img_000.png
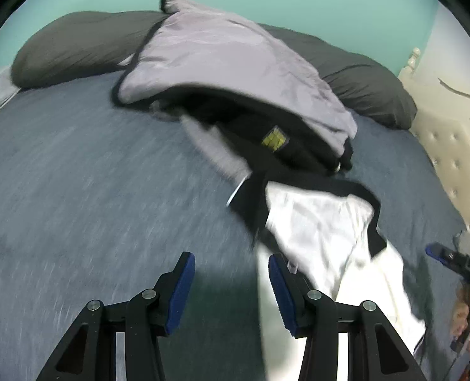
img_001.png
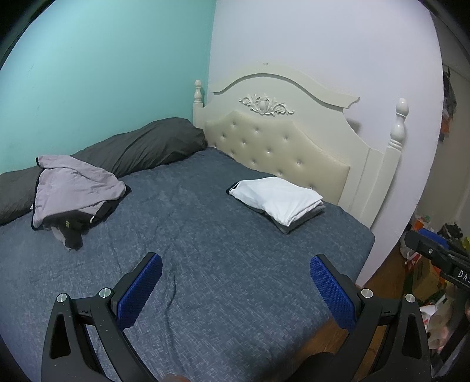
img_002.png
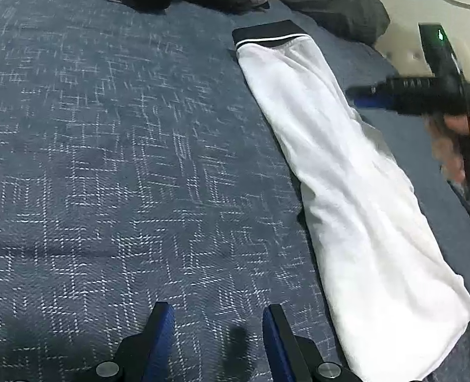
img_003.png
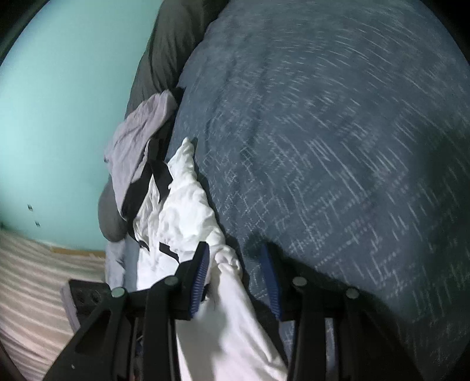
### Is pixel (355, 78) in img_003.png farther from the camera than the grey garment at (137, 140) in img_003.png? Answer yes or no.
no

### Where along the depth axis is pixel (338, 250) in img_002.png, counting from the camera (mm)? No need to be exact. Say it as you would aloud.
one hundred ninety-eight millimetres

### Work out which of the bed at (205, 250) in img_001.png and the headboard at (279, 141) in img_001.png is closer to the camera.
the bed

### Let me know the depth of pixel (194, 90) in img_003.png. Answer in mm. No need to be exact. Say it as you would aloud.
three hundred forty-nine millimetres

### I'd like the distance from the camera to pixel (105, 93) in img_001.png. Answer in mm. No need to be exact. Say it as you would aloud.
eight hundred thirty-five millimetres

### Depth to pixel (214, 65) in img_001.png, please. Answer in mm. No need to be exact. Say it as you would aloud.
one thousand one hundred seventy-four millimetres

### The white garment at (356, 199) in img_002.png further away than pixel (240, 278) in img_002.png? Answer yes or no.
yes

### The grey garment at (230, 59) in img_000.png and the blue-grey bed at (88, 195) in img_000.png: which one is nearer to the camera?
the blue-grey bed

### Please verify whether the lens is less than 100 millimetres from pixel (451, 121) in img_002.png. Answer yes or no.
no

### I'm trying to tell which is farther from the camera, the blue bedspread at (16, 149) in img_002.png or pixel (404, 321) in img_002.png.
pixel (404, 321) in img_002.png

